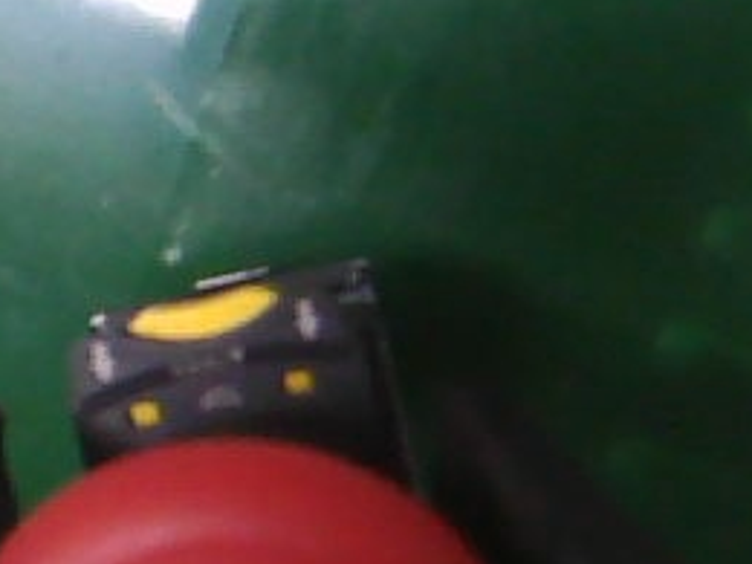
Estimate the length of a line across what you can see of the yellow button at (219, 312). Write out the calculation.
Real size ≈ 1.1 cm
Endpoints: (135, 333), (276, 299)
Size in pixels = √((276 - 135)² + (333 - 299)²) = 145 px
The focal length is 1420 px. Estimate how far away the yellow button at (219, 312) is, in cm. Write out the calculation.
Depth = focal length · real size / size in pixels = 1420 · 1.1 / 145 = 10.8 cm
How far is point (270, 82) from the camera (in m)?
0.17
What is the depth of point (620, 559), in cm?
8.6
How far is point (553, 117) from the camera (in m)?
0.17
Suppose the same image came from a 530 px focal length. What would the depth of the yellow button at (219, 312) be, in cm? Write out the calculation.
Depth = focal length · real size / size in pixels = 530 · 1.1 / 145 = 4.0 cm
